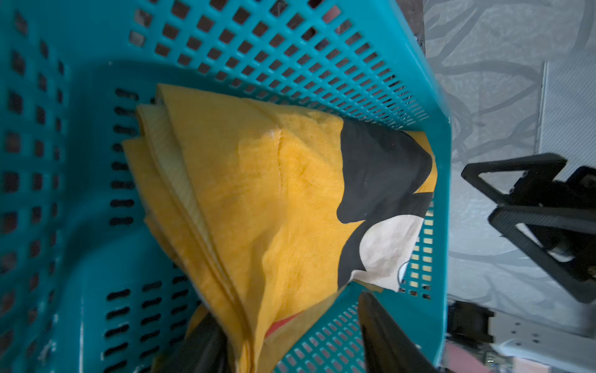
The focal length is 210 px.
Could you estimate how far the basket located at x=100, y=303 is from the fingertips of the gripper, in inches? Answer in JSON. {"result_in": 3.8}
